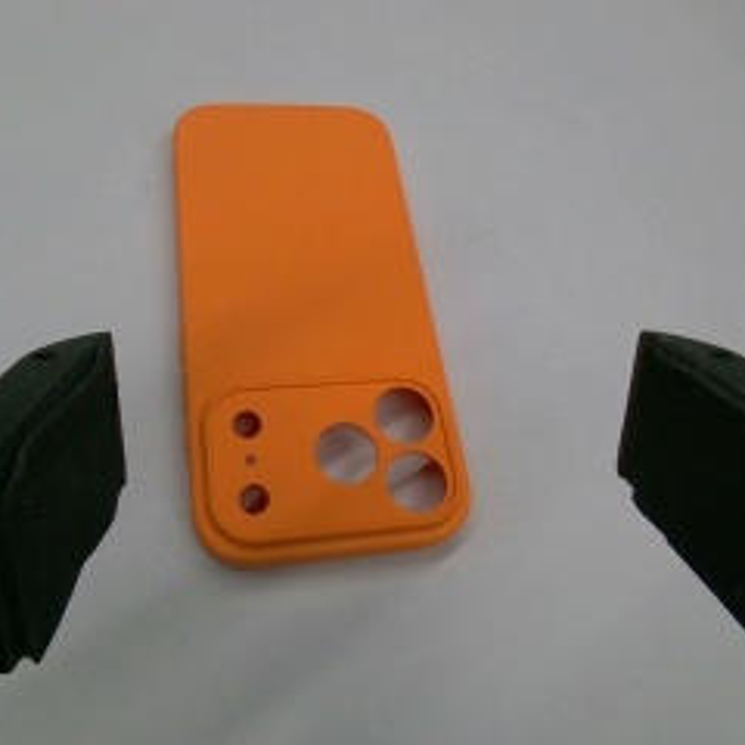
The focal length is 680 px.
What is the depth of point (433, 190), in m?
0.24
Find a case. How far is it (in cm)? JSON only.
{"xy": [308, 327], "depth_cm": 19.9}
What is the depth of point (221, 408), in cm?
18.2
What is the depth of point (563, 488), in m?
0.20
